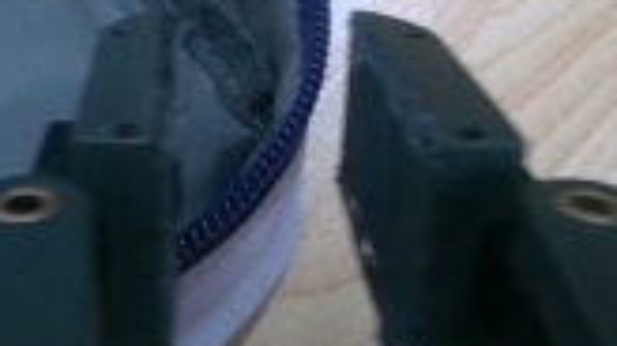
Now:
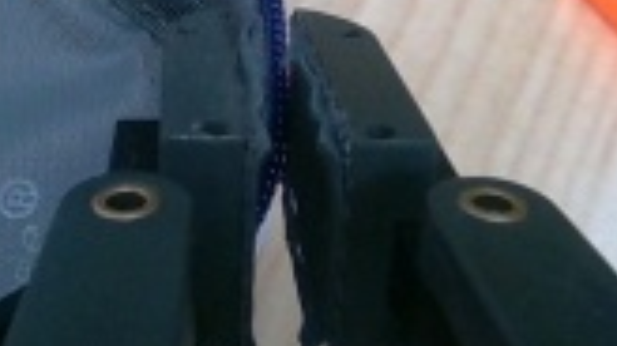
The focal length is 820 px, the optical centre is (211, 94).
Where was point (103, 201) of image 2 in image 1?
on the gripper
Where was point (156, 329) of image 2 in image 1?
on the gripper
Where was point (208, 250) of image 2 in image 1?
on the gripper
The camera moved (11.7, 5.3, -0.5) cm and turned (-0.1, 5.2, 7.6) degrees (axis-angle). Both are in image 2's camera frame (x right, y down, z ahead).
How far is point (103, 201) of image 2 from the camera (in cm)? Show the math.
In image 1: it moves with the camera, so can't triangulate
Depth by eye ≈ 7.7 cm
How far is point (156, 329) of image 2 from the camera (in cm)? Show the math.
In image 1: it moves with the camera, so can't triangulate
Depth by eye ≈ 6.1 cm
